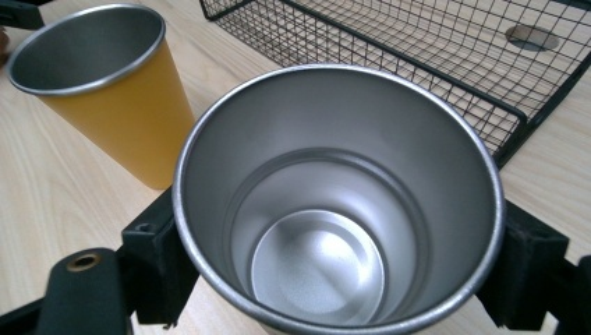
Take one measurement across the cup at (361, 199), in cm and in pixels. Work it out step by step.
True size ≈ 7.4 cm
Edge pixels: (173, 199), (502, 199)
Size in the image = 502 − 173 = 329 px
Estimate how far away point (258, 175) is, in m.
0.106
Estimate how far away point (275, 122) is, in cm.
9.6
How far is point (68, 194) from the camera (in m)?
0.249
